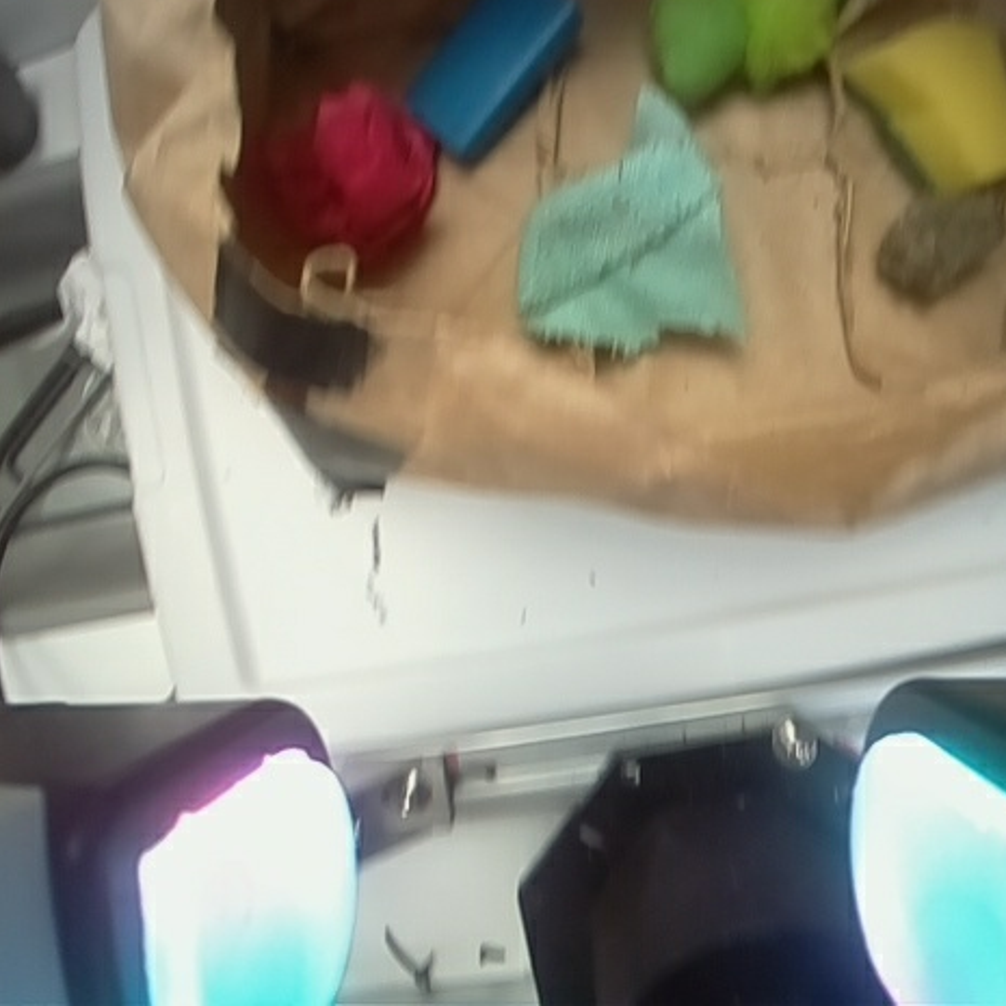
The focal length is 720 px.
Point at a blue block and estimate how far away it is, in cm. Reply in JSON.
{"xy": [515, 33], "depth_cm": 23.6}
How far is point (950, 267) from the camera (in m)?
0.233
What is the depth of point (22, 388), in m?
0.330
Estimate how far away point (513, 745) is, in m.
0.274
